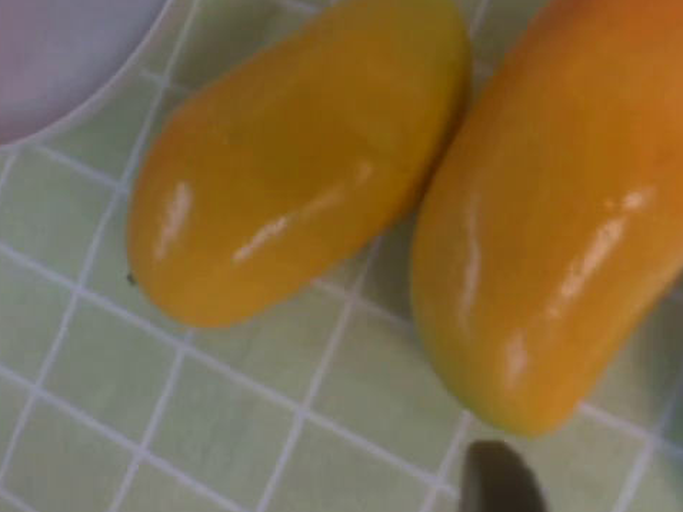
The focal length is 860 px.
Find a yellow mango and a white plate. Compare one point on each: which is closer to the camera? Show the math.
Yellow mango: pixel (306, 149), depth ≈ 23.5 cm
White plate: pixel (62, 45), depth ≈ 31.1 cm
Compare the depths: 23.5 < 31.1
Answer: yellow mango
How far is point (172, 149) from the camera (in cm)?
24.8
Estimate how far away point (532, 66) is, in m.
0.217
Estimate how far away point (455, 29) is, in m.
0.244
